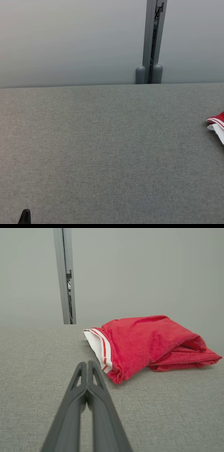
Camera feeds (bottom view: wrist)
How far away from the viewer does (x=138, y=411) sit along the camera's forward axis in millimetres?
218

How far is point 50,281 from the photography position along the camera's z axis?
0.53 meters

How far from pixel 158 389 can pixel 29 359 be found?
0.23 metres

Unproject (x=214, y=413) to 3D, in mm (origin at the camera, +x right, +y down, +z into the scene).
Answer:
(144, 104, 238)

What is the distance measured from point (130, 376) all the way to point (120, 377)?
0.02 meters

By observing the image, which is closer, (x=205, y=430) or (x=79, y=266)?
(x=205, y=430)

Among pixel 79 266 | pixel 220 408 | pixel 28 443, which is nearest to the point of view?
pixel 28 443

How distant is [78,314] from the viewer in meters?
0.61

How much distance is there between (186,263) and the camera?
0.60 m

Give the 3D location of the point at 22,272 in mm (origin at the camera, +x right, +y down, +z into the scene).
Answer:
(-319, -245, 495)

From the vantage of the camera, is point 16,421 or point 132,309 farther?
point 132,309

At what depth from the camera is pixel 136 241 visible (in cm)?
53.1

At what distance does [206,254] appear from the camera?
23.84 inches

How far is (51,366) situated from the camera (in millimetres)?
266

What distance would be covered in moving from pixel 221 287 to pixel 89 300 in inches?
21.28

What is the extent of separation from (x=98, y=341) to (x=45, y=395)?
12.5cm

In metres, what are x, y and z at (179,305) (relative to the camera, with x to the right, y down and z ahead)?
(0.275, -0.143, 0.686)

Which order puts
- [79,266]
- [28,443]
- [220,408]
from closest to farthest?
[28,443] < [220,408] < [79,266]

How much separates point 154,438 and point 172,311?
0.59m

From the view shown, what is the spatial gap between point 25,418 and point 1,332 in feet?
0.87

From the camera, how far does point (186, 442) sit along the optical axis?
7.72 inches

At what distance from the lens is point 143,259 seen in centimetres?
56.4

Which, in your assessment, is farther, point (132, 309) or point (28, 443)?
point (132, 309)
